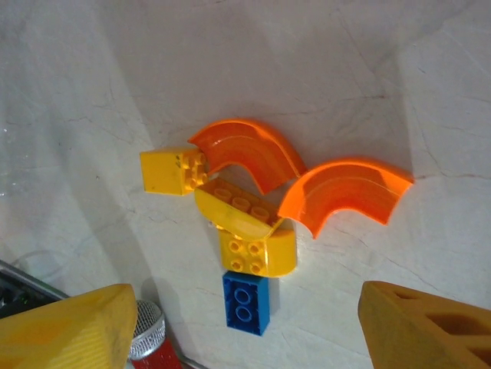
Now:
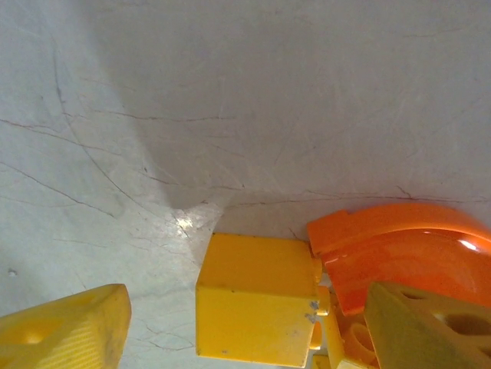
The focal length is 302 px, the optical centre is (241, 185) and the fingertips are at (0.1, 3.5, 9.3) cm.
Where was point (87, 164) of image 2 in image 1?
[120, 120]
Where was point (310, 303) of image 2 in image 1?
[176, 156]
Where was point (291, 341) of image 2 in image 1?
[174, 179]
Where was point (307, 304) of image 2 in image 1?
[175, 156]
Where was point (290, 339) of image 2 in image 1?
[174, 178]
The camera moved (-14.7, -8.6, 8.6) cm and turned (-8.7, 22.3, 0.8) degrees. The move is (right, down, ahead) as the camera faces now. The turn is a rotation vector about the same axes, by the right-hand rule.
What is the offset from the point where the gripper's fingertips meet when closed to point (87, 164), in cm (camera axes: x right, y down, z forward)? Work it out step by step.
Match in image 1: (120, 120)
Lens distortion: small
With the camera's turn undone = (120, 120) rotated by (8.7, -22.3, -0.8) degrees = (-67, 44)
Disparity in x = -67 - 87 = -154 px
Pixels from centre = -67 - 241 = -308 px
Depth = (focal length × move right - pixels from centre × move ahead) / disparity = (302 × (-14.7) - (-308) × 8.6) / (-154) = (-4439.4 - (-2648.8)) / (-154) = -1790.6 / (-154) = 11.6 cm
Right of the camera = (x - centre x) × depth / focal length = (87 - 241) × 11.6 / 302 = -5.9 cm
Down from the camera = (y - centre y) × depth / focal length = (164 - 185) × 11.6 / 302 = -0.8 cm
Offset = (right, down, depth) - fingertips = (-5.9, -0.8, 11.6) - (0.1, 3.5, 9.3) = (-6.0, -4.3, 2.3) cm
Between the fingers? no
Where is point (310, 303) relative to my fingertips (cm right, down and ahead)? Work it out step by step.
Match in image 1: (176, 156)
Lens distortion: small
With the camera's turn undone = (176, 156) rotated by (8.7, -22.3, -0.8) degrees = (28, 100)
Disparity in x = 28 - 310 = -282 px
Pixels from centre = 28 - 241 = -213 px
Depth = (focal length × move right - pixels from centre × move ahead) / disparity = (302 × (-14.7) - (-213) × 8.6) / (-282) = (-4439.4 - (-1831.8)) / (-282) = -2607.6 / (-282) = 9.2 cm
Right of the camera = (x - centre x) × depth / focal length = (310 - 241) × 9.2 / 302 = 2.1 cm
Down from the camera = (y - centre y) × depth / focal length = (303 - 185) × 9.2 / 302 = 3.6 cm
Offset = (right, down, depth) - fingertips = (2.1, 3.6, 9.2) - (0.1, 3.5, 9.3) = (2.0, 0.1, -0.1) cm
Between the fingers? yes
